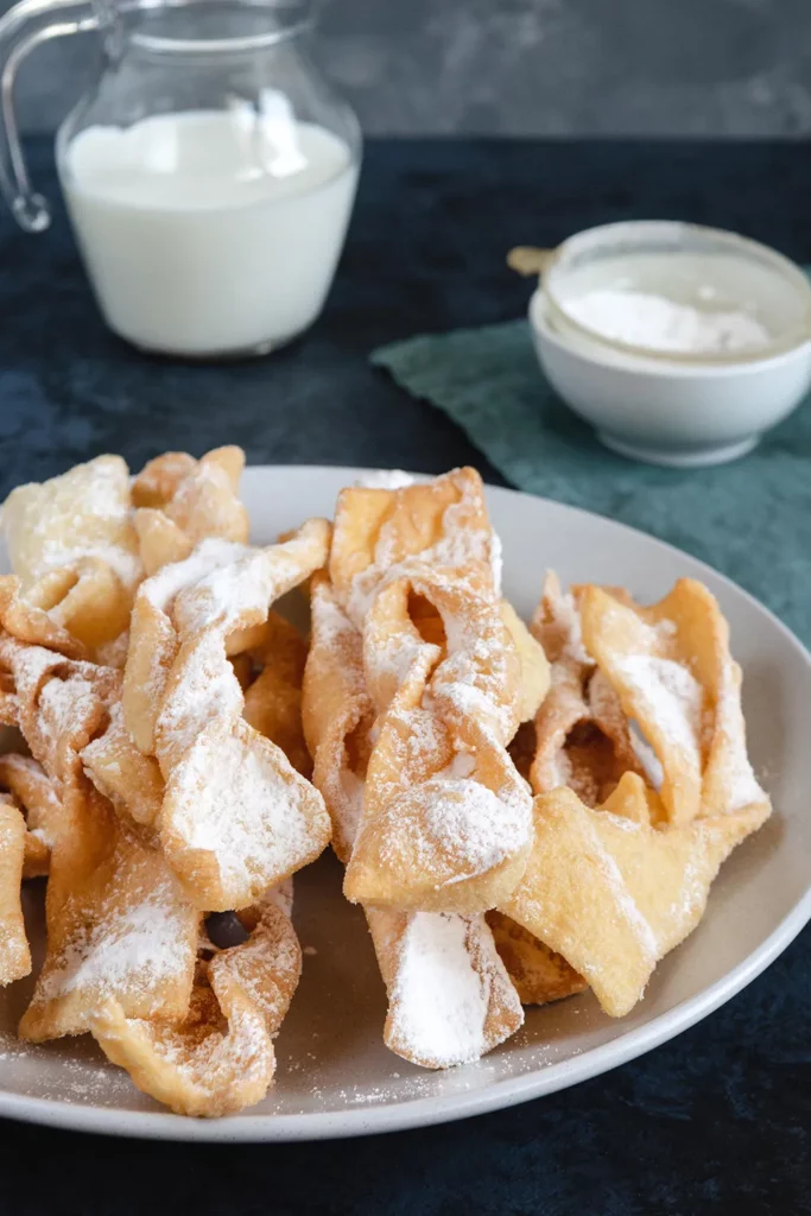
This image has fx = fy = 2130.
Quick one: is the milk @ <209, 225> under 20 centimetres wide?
yep

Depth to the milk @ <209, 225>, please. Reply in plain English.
The camera is separated from the milk @ <209, 225> by 71.1 centimetres.

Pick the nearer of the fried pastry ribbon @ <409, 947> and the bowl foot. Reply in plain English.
From the camera's viewpoint, the closer of the fried pastry ribbon @ <409, 947> and the bowl foot is the fried pastry ribbon.

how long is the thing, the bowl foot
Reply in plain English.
The true length of the bowl foot, not its pixel size, is 5.2 centimetres.

